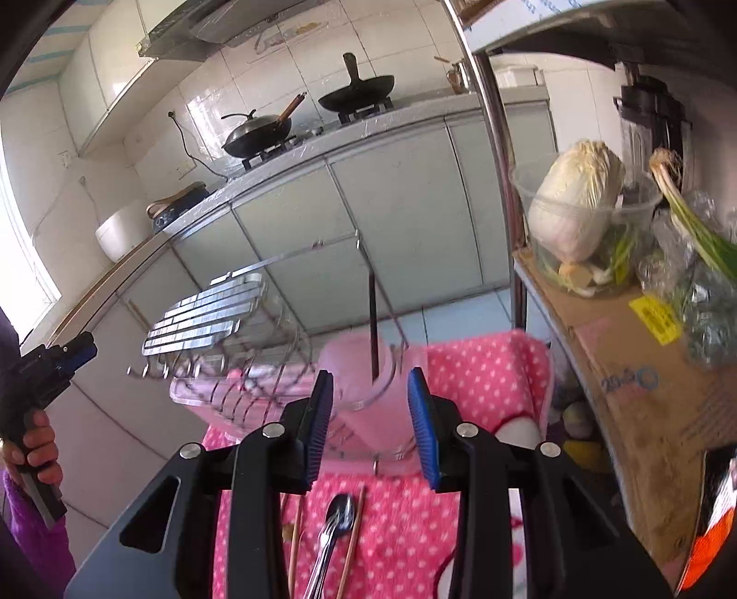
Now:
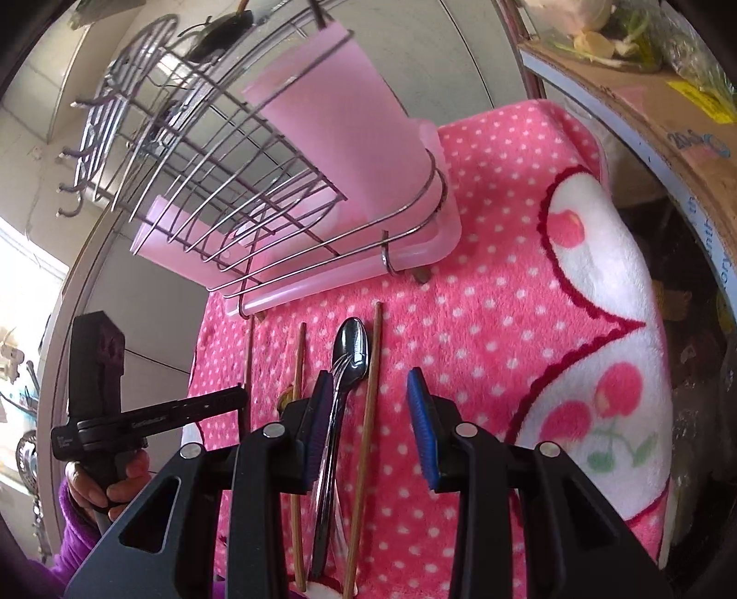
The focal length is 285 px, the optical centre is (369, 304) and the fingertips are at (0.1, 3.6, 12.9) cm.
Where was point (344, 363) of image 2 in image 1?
[335, 522]
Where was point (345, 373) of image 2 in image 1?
[335, 530]
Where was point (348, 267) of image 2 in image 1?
[348, 465]
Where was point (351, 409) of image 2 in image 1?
[338, 548]
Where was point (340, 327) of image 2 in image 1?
[334, 497]
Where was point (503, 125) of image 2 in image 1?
[478, 361]
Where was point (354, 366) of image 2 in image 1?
[343, 526]
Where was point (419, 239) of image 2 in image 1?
[400, 460]
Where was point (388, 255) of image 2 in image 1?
[377, 465]
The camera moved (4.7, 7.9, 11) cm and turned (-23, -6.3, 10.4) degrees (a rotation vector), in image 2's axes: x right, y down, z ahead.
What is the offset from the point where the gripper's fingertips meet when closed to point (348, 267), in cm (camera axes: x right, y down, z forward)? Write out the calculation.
In image 1: (348, 465)
Lens distortion: too large to triangulate
Depth by eye ~ 20.7 cm
Right of the camera = (x - centre x) * depth / focal length = (348 - 369) * 20.7 / 285 = -1.5 cm
Down from the camera = (y - centre y) * depth / focal length = (267 - 304) * 20.7 / 285 = -2.7 cm
Offset = (right, down, depth) - fingertips = (-1.5, -2.7, 20.7) - (0.1, 3.6, 12.9) = (-1.6, -6.3, 7.8) cm
Would closing now pinch that exact spot? no
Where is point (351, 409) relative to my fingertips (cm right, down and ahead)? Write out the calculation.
In image 1: (338, 548)
Lens distortion: too large to triangulate
Depth by eye ~ 19.7 cm
Right of the camera ~ -1.3 cm
Down from the camera ~ 7.7 cm
Offset = (right, down, depth) - fingertips = (-1.3, 7.7, 19.7) - (0.1, 3.6, 12.9) = (-1.4, 4.1, 6.8) cm
Would closing now pinch that exact spot? no
